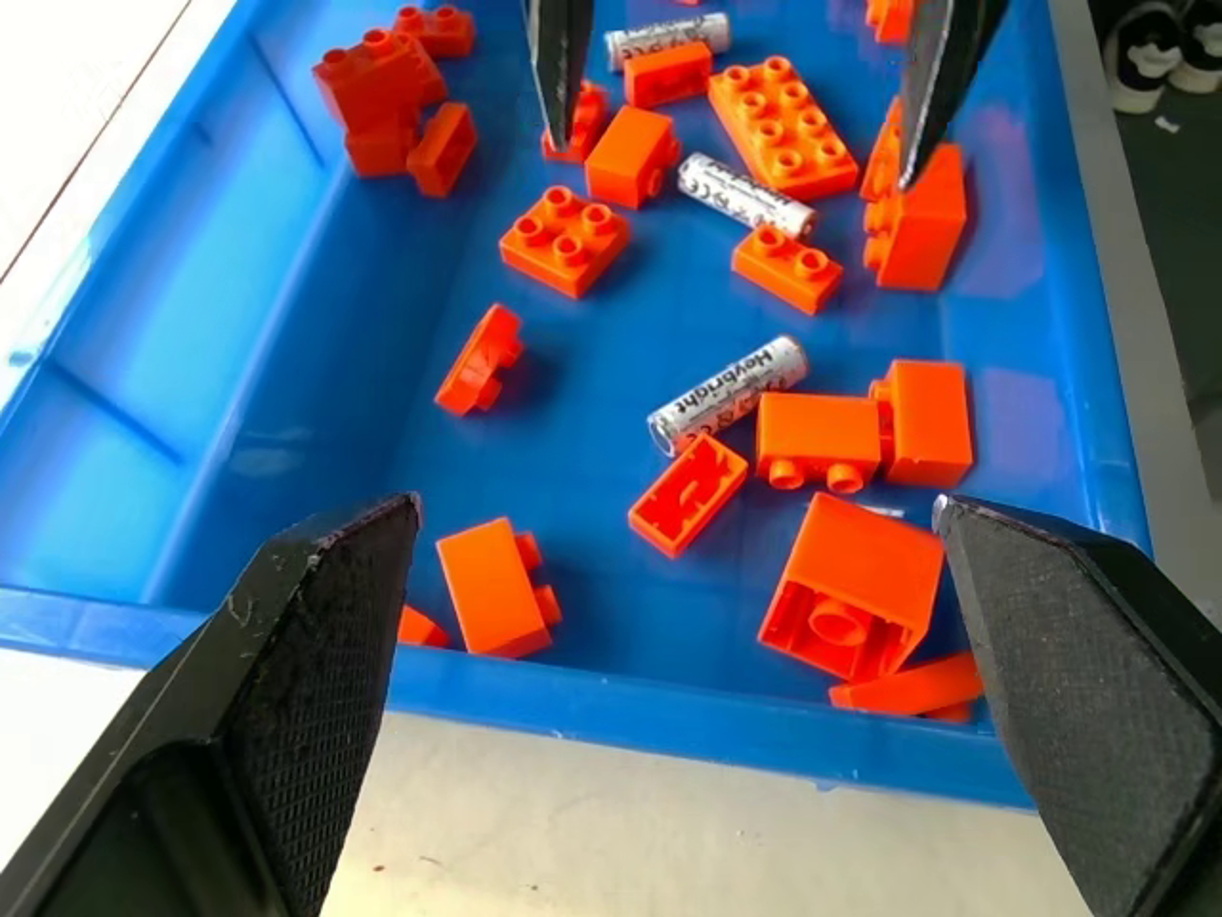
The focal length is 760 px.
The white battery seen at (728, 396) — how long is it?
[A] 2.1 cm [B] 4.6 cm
B
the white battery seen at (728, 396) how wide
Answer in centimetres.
1.3 cm
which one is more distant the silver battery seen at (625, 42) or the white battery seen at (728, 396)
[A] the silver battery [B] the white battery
A
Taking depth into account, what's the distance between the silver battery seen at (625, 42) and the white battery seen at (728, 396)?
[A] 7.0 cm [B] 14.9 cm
B
